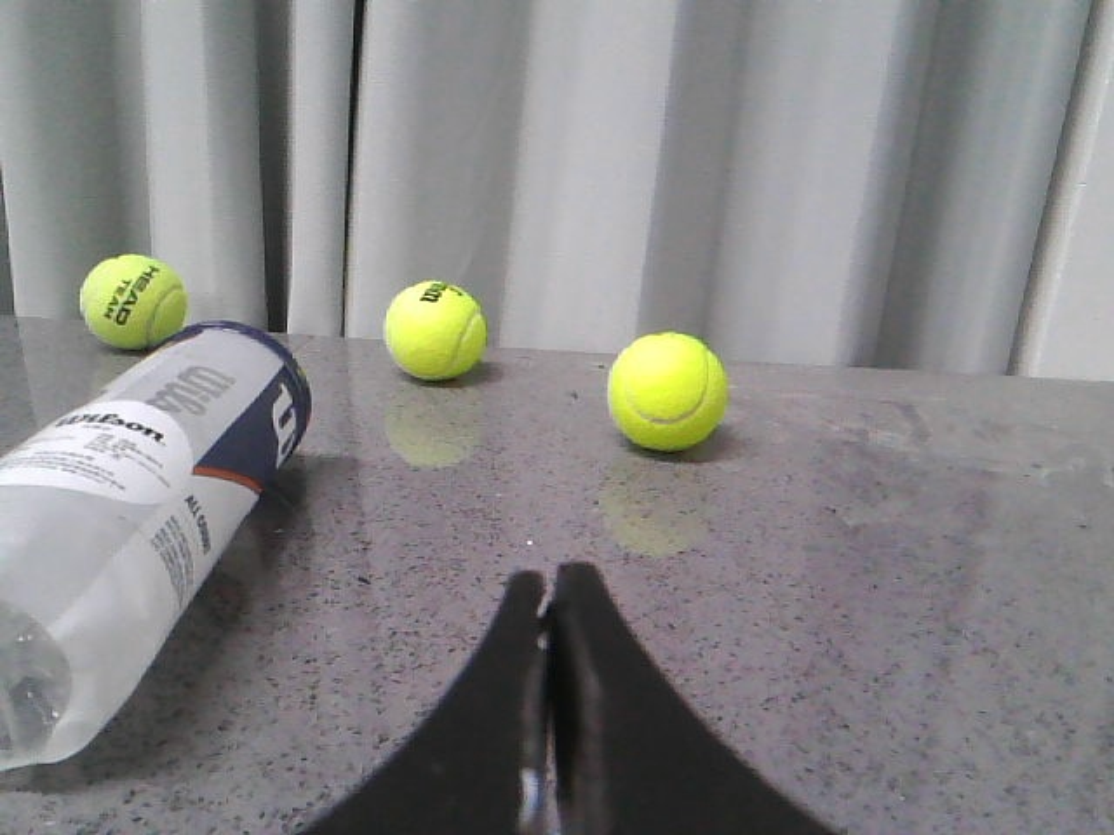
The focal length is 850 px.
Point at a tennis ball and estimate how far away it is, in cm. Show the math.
Location: (667, 383)
Opposite edges: (608, 392), (726, 392)
Apparent span = 726 - 608 = 118 px
Actual span: about 6.5 cm
Distance from the camera = focal length * actual span / apparent span = 850 * 6.5 / 118 = 46.8 cm
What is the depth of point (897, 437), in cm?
53.5
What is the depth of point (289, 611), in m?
0.312
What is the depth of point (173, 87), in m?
0.629
